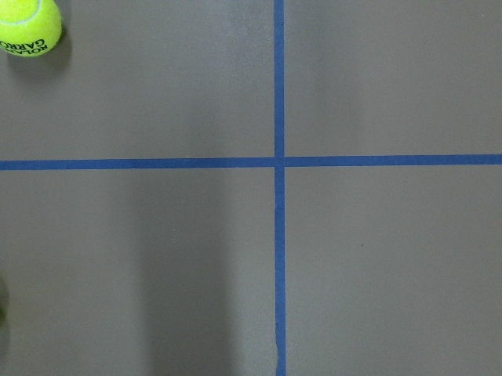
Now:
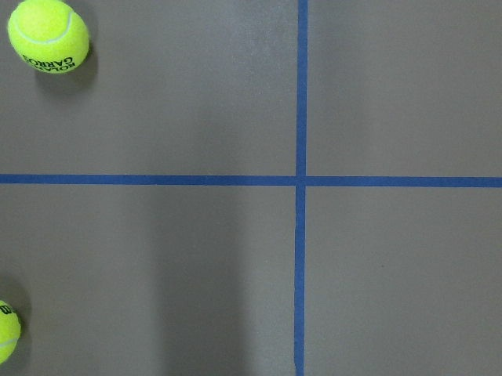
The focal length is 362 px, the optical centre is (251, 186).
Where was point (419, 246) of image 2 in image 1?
[398, 224]
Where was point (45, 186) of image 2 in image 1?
[19, 173]
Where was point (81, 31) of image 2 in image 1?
[53, 12]
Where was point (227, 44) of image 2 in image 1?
[203, 25]
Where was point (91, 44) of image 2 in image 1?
[64, 26]
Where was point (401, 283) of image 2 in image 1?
[380, 261]
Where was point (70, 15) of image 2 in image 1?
out of view
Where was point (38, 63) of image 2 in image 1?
[8, 46]
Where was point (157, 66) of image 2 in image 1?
[132, 49]
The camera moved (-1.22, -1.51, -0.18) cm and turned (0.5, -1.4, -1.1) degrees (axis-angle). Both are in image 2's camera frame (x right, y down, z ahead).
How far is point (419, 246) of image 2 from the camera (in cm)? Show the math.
In image 1: (398, 224)
Lens distortion: small
With the camera's turn undone = (398, 224) rotated by (-0.5, 1.4, 1.1) degrees = (408, 231)
Disparity in y = 231 - 246 = -15 px
Pixels from centre = 231 - 186 = 45 px
Depth = (focal length × move down - pixels from centre × move ahead) / disparity = (362 × (-1.51) - 45 × (-0.18)) / (-15) = (-546.62 - (-8.1)) / (-15) = -538.52 / (-15) = 35.9 cm
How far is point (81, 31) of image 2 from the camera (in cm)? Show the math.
In image 1: (53, 12)
Lens distortion: small
With the camera's turn undone = (53, 12) rotated by (-0.5, 1.4, 1.1) degrees = (68, 14)
Disparity in y = 14 - 31 = -17 px
Pixels from centre = 14 - 186 = -172 px
Depth = (focal length × move down - pixels from centre × move ahead) / disparity = (362 × (-1.51) - (-172) × (-0.18)) / (-17) = (-546.62 - 30.96) / (-17) = -577.58 / (-17) = 34.0 cm
